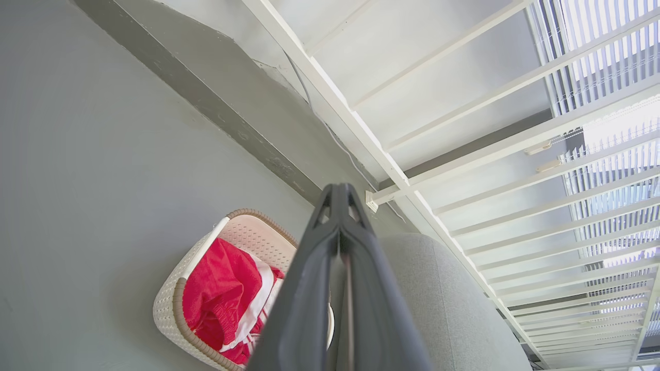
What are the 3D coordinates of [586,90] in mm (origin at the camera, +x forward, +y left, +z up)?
(740, -779, 266)

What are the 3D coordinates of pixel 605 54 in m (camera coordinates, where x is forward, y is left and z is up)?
(0.664, -0.766, 0.346)

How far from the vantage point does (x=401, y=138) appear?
0.847m

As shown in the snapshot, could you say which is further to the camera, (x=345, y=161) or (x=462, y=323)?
(x=345, y=161)

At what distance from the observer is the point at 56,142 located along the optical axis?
0.392 meters

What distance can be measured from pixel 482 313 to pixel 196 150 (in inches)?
33.02

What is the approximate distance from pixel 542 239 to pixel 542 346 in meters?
1.097

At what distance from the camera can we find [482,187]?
110.1 cm

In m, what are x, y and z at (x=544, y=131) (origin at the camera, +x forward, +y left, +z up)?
(0.728, -0.628, 0.136)

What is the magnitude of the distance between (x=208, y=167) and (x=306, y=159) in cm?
30.2

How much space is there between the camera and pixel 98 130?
0.450m

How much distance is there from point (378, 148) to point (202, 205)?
1.799ft

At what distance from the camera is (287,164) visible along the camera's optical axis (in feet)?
2.472

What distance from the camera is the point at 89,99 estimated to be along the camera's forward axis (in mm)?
456

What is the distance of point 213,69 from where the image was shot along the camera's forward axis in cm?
64.7

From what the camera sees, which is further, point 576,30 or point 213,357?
point 576,30

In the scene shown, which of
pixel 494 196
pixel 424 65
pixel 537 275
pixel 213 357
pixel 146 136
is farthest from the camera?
pixel 537 275

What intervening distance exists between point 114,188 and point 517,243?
147.6 cm

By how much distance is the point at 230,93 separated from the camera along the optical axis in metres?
0.659

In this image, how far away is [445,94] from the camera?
899mm

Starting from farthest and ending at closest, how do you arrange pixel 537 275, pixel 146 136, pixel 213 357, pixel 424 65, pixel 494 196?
pixel 537 275 > pixel 494 196 > pixel 424 65 > pixel 146 136 > pixel 213 357

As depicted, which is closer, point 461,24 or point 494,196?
point 461,24

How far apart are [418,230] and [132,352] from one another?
133.6 centimetres
